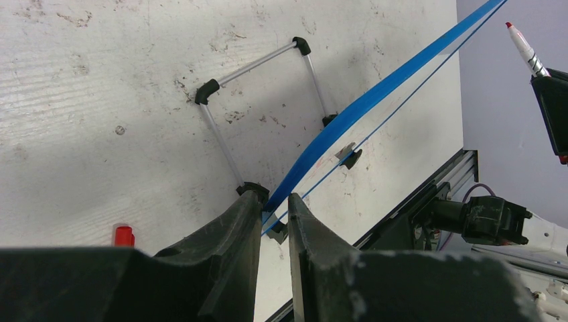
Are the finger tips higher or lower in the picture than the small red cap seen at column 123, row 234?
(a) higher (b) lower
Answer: (a)
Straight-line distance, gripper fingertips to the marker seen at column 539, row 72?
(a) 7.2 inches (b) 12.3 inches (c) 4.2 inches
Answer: (b)
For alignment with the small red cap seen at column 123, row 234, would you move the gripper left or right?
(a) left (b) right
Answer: (a)
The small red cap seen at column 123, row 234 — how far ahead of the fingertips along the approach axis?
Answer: 0.5 inches
